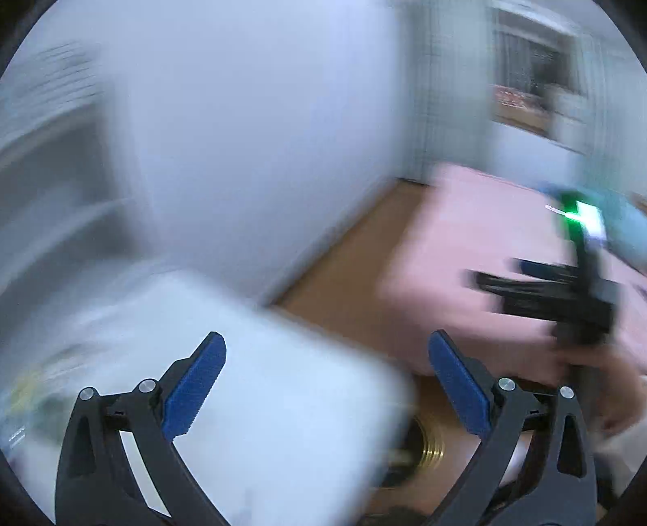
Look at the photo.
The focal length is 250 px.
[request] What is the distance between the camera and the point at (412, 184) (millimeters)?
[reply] 2750 millimeters
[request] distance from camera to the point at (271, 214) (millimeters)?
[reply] 1072 millimeters
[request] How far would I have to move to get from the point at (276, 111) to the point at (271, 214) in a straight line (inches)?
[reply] 17.7 inches
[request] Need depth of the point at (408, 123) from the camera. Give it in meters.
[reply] 2.325 meters
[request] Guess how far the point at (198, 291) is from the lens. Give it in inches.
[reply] 12.5 inches
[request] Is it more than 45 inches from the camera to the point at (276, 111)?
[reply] No
